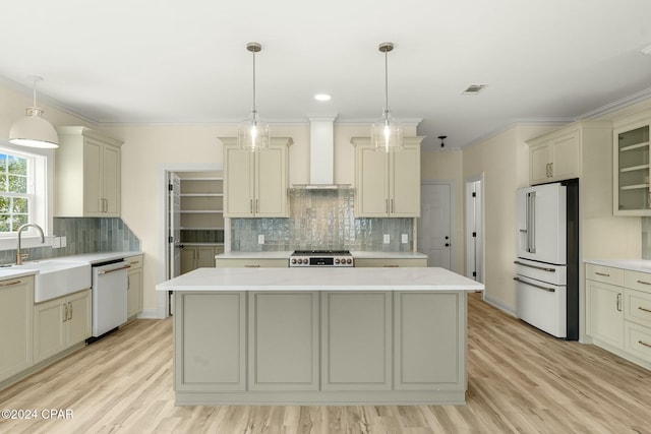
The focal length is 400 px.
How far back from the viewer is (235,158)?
4754 mm

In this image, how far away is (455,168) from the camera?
23.3 feet

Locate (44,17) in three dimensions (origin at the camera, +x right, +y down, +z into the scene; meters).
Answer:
(-1.80, -1.28, 2.54)

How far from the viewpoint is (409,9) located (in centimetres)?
243

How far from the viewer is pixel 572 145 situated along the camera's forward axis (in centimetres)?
416

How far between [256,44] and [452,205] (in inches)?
203

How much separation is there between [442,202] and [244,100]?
427 cm

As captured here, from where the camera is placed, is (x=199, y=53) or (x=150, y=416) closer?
(x=150, y=416)

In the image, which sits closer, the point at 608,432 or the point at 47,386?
the point at 608,432

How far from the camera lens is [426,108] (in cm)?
455

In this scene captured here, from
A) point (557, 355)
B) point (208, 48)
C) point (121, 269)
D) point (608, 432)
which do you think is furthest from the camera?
point (121, 269)

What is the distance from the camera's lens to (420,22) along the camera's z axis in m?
2.60

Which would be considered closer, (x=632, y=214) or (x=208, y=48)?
(x=208, y=48)

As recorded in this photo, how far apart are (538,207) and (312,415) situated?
3361mm

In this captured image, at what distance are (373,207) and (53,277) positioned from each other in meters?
3.30

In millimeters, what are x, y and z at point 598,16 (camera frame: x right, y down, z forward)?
(1751, -1285, 2537)

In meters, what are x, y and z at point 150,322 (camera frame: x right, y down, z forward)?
(-2.17, 1.31, 4.89)

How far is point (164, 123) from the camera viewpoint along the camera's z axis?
5078 millimetres

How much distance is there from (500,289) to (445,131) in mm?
2365

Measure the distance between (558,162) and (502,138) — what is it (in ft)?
3.86

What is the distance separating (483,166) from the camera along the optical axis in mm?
6129

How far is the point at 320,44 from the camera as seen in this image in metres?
2.90

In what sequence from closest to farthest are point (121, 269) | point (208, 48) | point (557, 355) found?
point (208, 48)
point (557, 355)
point (121, 269)
